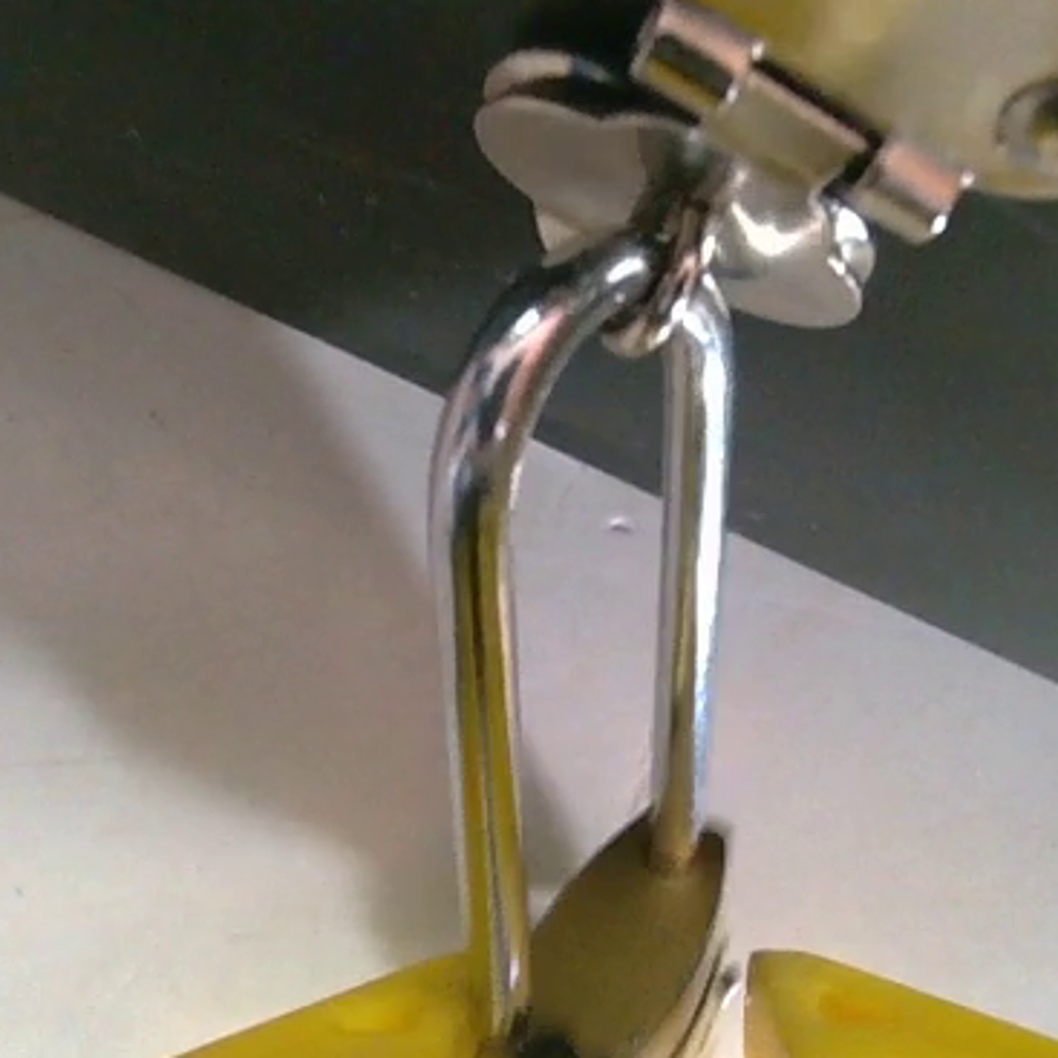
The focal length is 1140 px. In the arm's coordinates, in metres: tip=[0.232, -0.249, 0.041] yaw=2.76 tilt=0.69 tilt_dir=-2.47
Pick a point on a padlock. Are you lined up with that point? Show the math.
Padlock: pixel (618, 1039)
Spot straight below the gripper: (625, 1005)
Offset right in the picture ≈ -0.006 m
Offset up in the picture ≈ 0.001 m
Picture right, in the arm's axes = (cos(yaw), sin(yaw)) = (cos(2.76), sin(2.76)) = (-0.928, 0.372)
Picture up, in the arm's axes = (-sin(yaw), cos(yaw)) = (-0.372, -0.928)
Move = offset right × picture right + offset up × picture up = -0.006 × (-0.928, 0.372) + 0.001 × (-0.372, -0.928) = (0.005, -0.003) m
Goal = tip + move = (0.232, -0.249) + (0.005, -0.003) = (0.237, -0.252) m
Length of the move = √(0.005² + (-0.003)²) = 0.006 m
Lined up (within 0.02 m)? 0.006 < 0.02, so yes
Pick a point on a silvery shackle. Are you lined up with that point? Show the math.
Silvery shackle: pixel (503, 624)
Spot straight below the gripper: (625, 1005)
Offset right in the picture ≈ -0.019 m
Offset up in the picture ≈ 0.029 m
Picture right, in the arm's axes = (cos(yaw), sin(yaw)) = (cos(2.76), sin(2.76)) = (-0.928, 0.372)
Picture up, in the arm's axes = (-sin(yaw), cos(yaw)) = (-0.372, -0.928)
Move = offset right × picture right + offset up × picture up = -0.019 × (-0.928, 0.372) + 0.029 × (-0.372, -0.928) = (0.007, -0.034) m
Goal = tip + move = (0.232, -0.249) + (0.007, -0.034) = (0.239, -0.283) m
Length of the move = √(0.007² + (-0.034)²) = 0.035 m
Lined up (within 0.02 m)? 0.035 ≥ 0.02, so no
